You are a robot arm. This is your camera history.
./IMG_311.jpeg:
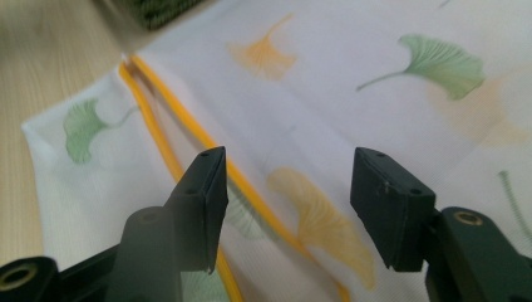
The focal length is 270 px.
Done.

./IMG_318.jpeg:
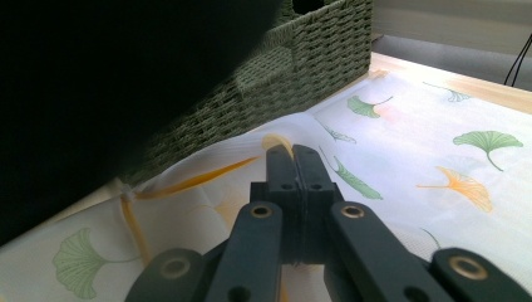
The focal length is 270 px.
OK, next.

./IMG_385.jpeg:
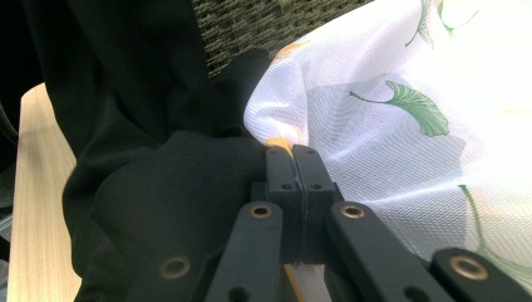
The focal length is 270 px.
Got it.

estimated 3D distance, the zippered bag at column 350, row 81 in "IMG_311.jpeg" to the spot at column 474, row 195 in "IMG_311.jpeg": 82 mm
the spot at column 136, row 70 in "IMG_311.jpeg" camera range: 198 mm
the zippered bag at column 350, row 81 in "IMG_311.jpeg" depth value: 156 mm
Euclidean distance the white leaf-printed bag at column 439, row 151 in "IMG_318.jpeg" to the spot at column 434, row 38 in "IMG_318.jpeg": 1221 mm
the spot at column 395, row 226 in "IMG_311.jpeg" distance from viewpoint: 71 mm
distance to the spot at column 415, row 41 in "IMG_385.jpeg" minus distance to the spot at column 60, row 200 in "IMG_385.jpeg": -64 mm
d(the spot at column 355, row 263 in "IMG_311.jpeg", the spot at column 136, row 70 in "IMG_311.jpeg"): 189 mm
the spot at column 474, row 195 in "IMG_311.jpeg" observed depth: 112 mm
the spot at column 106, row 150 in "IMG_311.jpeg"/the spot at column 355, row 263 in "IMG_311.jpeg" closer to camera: the spot at column 355, row 263 in "IMG_311.jpeg"
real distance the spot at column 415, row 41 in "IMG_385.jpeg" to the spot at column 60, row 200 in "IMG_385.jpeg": 330 mm
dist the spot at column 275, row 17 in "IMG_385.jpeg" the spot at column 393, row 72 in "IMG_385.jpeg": 136 mm
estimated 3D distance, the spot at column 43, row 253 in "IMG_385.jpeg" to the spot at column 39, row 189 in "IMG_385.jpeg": 82 mm
